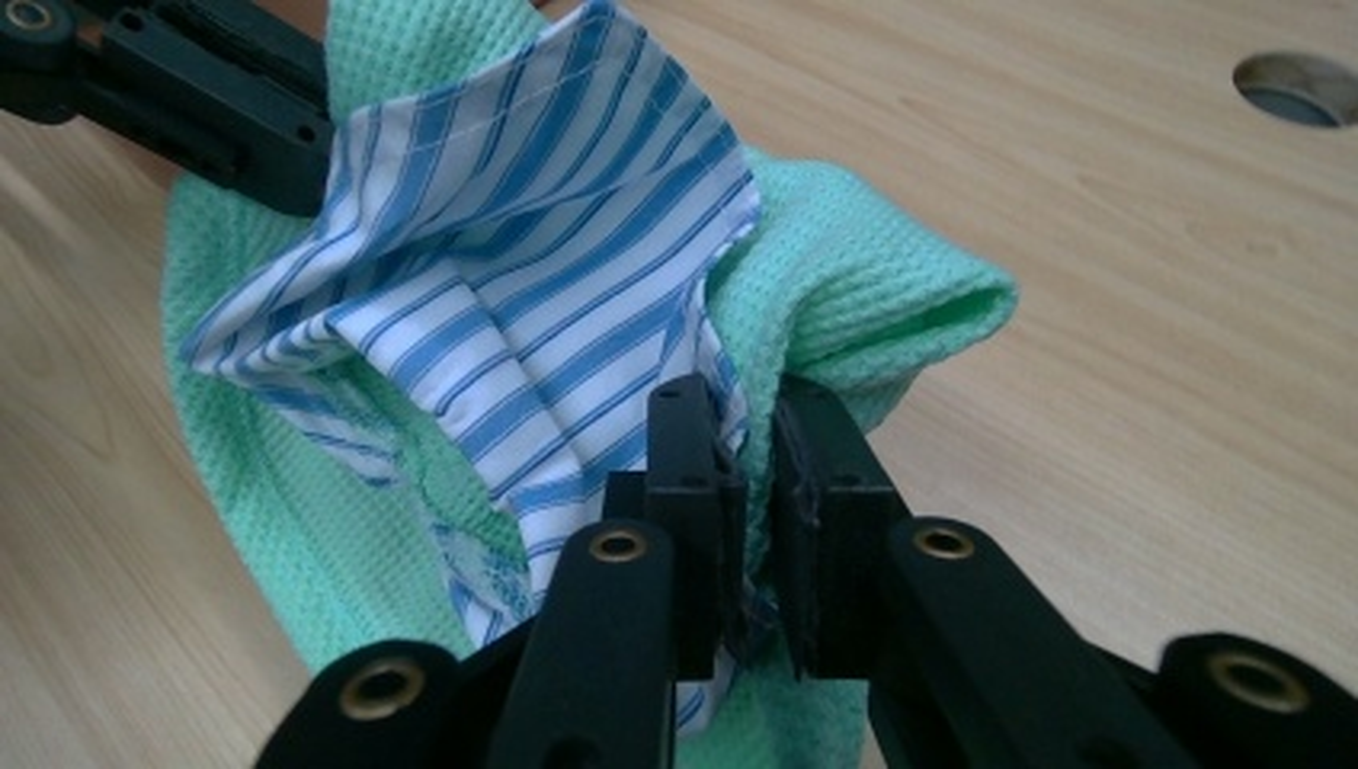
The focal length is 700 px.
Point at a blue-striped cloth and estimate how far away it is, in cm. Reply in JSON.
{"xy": [546, 200], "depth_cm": 11.1}
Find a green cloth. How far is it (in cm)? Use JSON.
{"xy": [850, 296], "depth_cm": 9.3}
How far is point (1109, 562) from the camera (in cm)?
18.2
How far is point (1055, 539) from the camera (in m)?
0.186
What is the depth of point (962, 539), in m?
0.067
